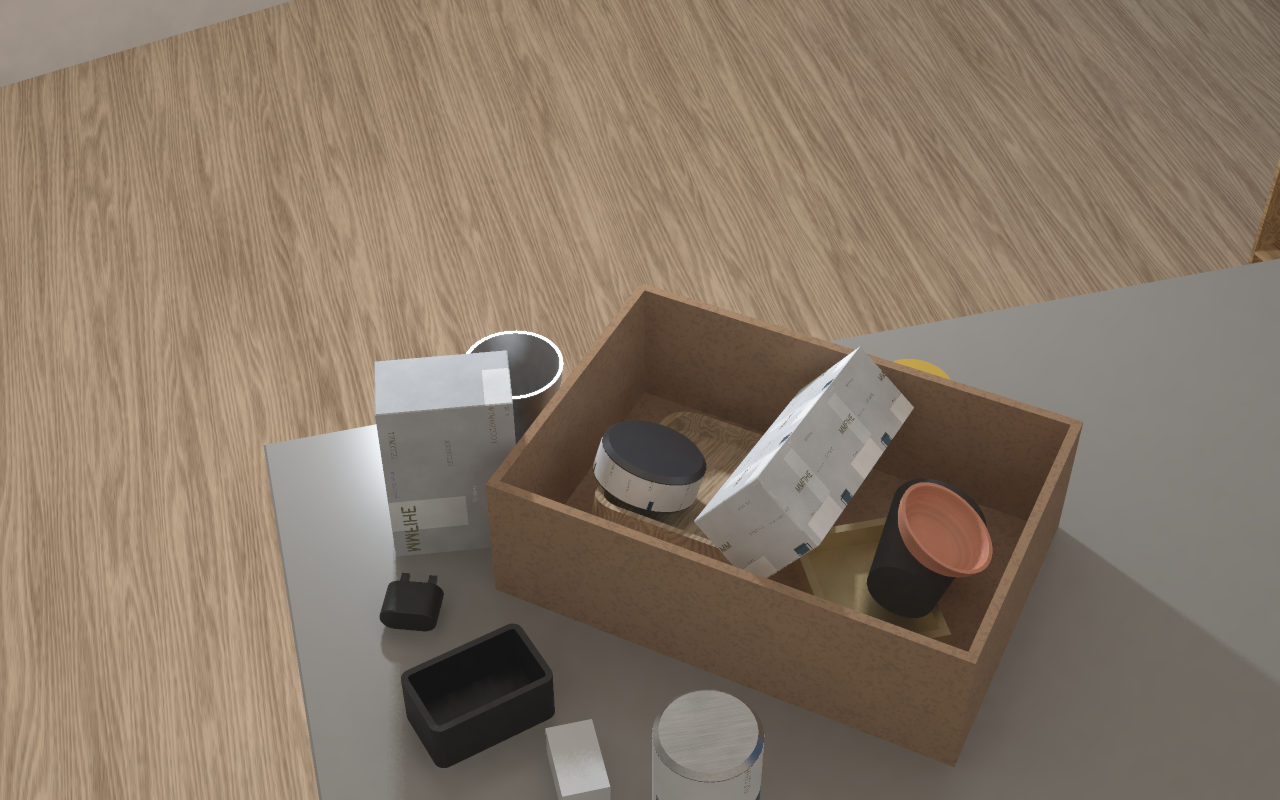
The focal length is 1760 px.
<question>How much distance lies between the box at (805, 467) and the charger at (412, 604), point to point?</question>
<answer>0.3 m</answer>
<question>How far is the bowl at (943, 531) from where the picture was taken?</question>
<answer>1.3 m</answer>
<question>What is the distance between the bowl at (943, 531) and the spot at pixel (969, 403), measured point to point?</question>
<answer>0.1 m</answer>
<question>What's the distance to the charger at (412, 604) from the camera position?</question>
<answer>1.4 m</answer>
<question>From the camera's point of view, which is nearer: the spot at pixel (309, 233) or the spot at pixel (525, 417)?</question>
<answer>the spot at pixel (525, 417)</answer>
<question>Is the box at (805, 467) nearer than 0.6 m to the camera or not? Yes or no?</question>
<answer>no</answer>
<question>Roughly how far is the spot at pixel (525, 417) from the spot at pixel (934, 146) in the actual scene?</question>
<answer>2.2 m</answer>
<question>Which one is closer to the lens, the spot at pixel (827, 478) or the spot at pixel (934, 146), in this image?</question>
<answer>the spot at pixel (827, 478)</answer>
